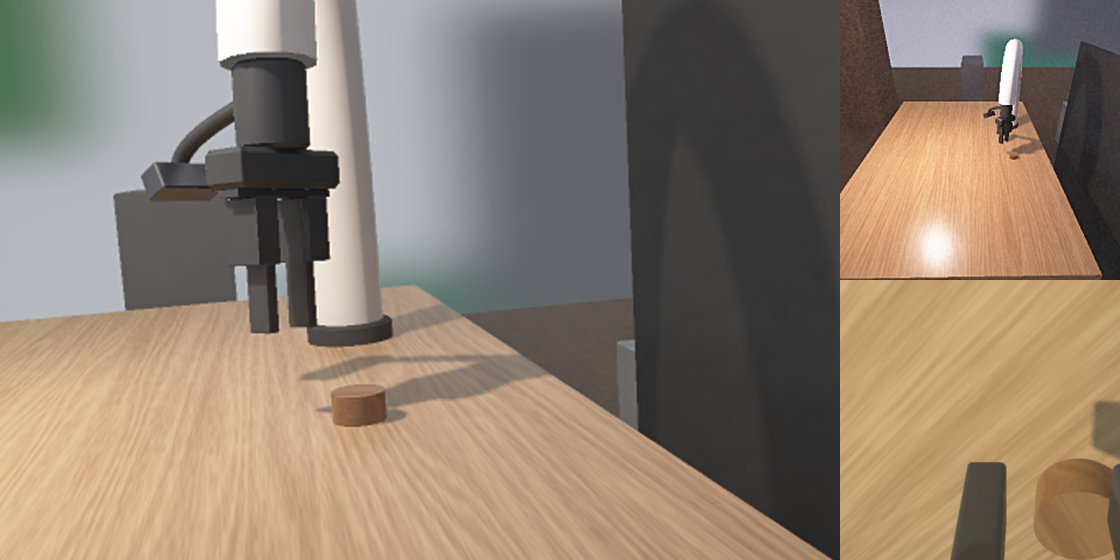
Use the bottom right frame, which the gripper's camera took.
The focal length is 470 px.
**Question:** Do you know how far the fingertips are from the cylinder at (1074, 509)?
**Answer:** Roughly 6.5 cm.

